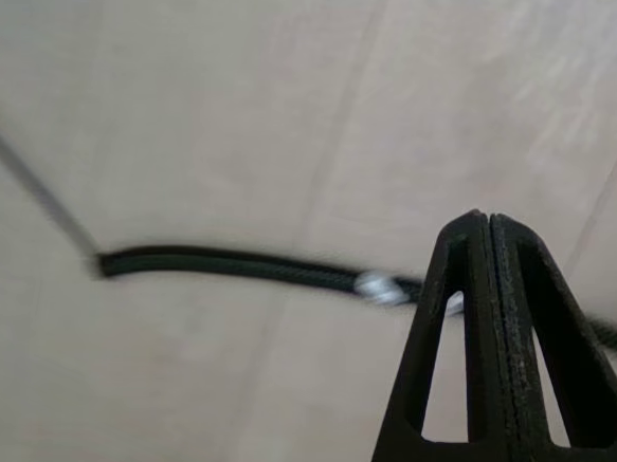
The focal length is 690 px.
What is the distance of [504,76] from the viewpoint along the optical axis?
0.493 meters

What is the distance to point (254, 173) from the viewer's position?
0.563 metres

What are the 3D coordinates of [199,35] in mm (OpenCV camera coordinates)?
(-79, -146, 546)

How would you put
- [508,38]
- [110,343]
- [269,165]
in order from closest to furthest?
[508,38], [269,165], [110,343]

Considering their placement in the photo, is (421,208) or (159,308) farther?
(159,308)

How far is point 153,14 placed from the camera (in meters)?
0.551

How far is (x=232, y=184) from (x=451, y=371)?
23.3 centimetres

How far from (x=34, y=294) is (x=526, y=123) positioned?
0.448 metres

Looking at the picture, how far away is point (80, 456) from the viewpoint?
2.233 feet

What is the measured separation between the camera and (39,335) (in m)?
0.659

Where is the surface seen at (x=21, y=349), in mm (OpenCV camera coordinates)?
(-255, 109, 668)

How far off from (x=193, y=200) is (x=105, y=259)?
90mm

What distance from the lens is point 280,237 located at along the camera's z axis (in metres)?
0.571

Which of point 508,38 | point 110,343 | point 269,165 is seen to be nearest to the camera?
point 508,38

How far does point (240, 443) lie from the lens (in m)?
0.632

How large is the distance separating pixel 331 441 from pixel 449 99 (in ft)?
1.025

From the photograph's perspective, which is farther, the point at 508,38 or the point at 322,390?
the point at 322,390

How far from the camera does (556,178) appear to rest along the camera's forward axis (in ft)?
1.640

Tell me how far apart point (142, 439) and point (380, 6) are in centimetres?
43.7

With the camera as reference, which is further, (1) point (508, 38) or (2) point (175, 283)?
(2) point (175, 283)

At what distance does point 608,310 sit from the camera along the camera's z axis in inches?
20.18

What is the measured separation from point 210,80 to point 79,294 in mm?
226

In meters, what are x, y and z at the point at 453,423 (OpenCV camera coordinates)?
(0.123, 0.165, 0.570)
